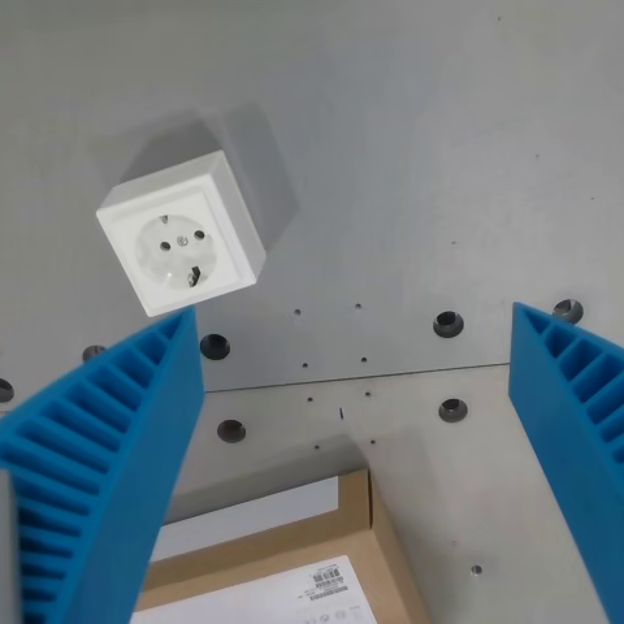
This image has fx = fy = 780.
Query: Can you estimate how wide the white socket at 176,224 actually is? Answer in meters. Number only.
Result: 0.071
